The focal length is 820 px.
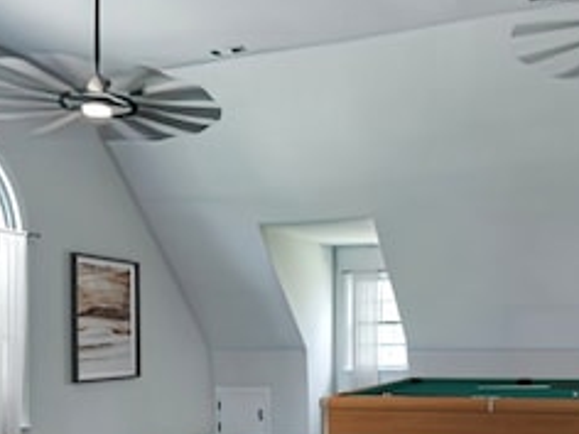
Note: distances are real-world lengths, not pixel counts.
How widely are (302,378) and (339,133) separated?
3.02m

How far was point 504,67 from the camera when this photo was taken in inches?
221

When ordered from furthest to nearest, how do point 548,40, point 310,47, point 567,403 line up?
point 310,47
point 567,403
point 548,40

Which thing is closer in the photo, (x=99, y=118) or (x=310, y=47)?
(x=99, y=118)

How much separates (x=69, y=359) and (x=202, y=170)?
1.91 m

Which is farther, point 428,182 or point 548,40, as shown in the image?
point 428,182

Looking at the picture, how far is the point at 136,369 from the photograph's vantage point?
726 cm

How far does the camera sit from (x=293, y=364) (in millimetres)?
8417

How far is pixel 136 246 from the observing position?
751cm

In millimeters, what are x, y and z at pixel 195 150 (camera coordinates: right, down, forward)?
(-769, -524, 6968)

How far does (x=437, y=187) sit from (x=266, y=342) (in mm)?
2816

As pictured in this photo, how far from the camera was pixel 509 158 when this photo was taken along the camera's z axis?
6.19 metres

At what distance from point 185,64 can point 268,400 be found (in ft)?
12.4

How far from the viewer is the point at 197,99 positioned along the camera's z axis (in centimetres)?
390

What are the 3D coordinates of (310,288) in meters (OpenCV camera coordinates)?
(0.23, 0.75, 8.43)

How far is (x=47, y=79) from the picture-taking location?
381cm

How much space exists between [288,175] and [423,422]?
2548mm

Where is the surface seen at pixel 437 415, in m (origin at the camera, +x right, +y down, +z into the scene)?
(0.98, 1.31, 5.20)

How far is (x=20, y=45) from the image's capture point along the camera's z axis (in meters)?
5.98

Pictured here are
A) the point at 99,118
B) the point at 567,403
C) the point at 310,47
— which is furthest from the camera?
the point at 310,47

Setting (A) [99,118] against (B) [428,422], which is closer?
(A) [99,118]

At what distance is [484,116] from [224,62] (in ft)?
6.36

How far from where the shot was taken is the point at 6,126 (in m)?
6.00
